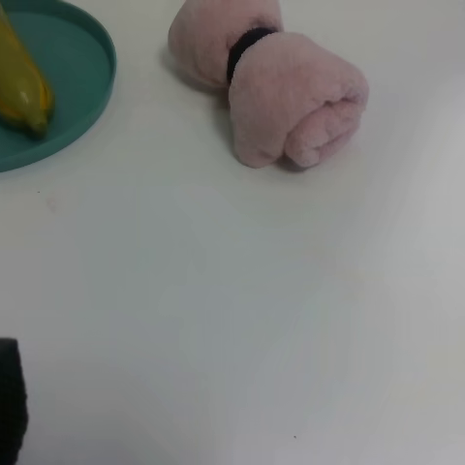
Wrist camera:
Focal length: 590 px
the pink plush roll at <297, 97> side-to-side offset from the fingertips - Right by 4.6 cm
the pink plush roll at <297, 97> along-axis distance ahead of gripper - 32.6 cm
